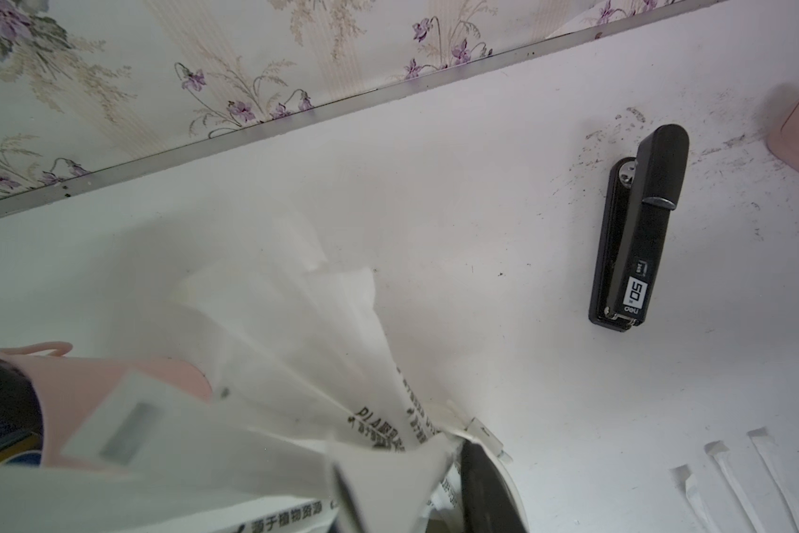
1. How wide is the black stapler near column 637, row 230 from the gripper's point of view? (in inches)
2.1 inches
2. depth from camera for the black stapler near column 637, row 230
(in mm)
238 millimeters
